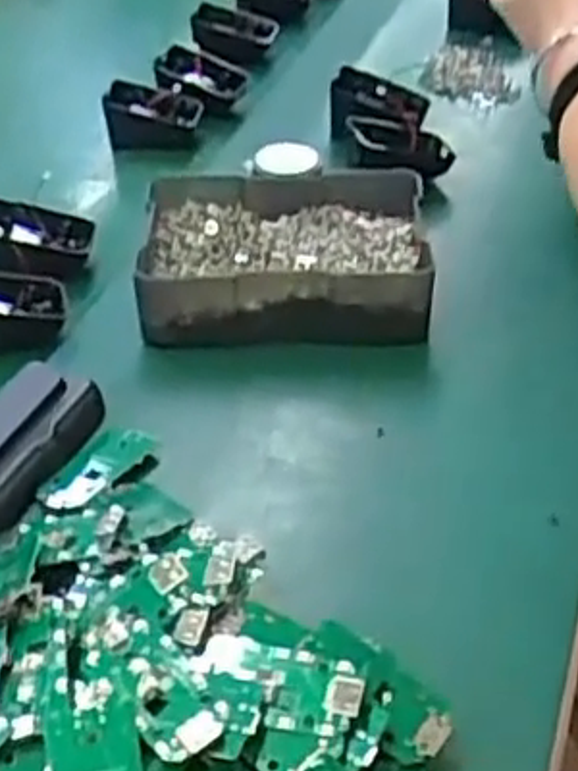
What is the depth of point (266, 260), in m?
0.641
